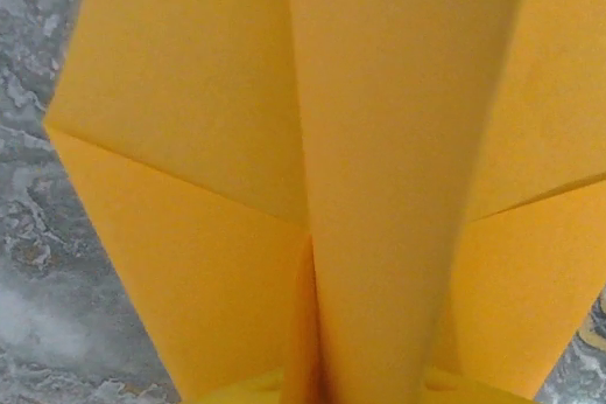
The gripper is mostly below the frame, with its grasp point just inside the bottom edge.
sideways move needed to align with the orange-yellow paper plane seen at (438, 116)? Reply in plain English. The horizontal offset in the image from the tool tip to the orange-yellow paper plane seen at (438, 116) is 1.5cm right.
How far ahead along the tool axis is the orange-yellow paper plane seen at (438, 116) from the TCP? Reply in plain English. Looking down the gripper's axis, the fingertips are behind the orange-yellow paper plane seen at (438, 116) by 1.0cm.
